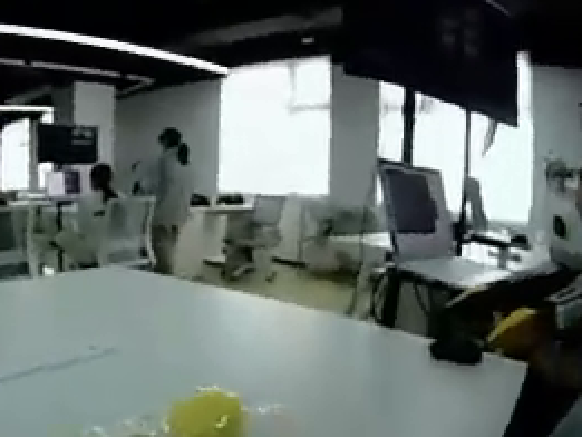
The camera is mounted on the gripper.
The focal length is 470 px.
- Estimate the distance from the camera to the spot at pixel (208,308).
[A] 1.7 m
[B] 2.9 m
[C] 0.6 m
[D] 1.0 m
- [D] 1.0 m
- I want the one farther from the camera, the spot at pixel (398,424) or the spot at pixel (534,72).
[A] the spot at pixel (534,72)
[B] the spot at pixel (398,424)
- [A] the spot at pixel (534,72)
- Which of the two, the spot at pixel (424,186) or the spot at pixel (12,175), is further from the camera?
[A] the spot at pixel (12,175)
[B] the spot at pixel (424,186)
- [A] the spot at pixel (12,175)
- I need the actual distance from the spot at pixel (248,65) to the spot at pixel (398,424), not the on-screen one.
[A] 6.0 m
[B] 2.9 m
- [A] 6.0 m
